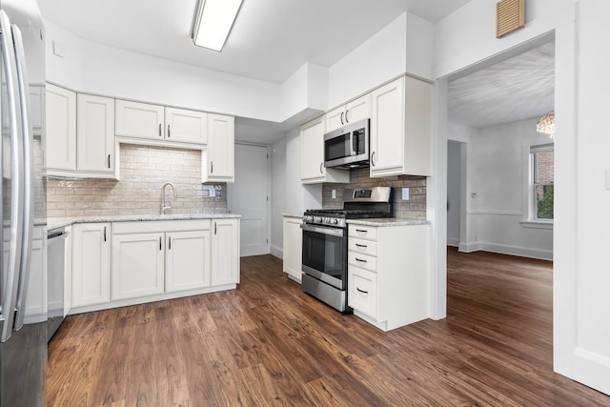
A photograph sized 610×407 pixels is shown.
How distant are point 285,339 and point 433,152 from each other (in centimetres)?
204

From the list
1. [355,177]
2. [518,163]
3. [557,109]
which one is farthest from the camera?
[518,163]

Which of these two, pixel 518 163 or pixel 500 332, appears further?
pixel 518 163

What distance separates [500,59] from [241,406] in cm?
292

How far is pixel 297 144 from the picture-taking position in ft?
14.7

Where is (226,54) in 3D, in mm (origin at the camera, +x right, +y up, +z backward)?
(-877, 1658, -3256)

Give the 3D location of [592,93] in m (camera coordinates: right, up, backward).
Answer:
(1.64, 0.63, -1.67)

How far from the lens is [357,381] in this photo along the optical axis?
1.72 meters

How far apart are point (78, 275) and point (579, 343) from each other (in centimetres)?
384

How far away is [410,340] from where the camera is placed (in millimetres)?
2234

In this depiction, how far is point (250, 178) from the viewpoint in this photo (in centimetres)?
561

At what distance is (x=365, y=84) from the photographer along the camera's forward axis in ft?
9.74

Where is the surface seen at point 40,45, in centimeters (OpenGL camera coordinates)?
(-102, 61, -112)

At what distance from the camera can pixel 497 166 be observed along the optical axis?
598 centimetres

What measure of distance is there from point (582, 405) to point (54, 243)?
135 inches

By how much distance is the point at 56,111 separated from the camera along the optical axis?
2760mm

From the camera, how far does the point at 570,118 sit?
174 cm

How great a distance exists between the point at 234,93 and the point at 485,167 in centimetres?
534

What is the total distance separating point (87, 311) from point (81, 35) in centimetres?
270

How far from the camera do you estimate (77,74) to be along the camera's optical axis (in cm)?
294

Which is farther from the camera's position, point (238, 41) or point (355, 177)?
point (355, 177)

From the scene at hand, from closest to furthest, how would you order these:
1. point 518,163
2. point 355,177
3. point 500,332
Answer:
point 500,332 < point 355,177 < point 518,163
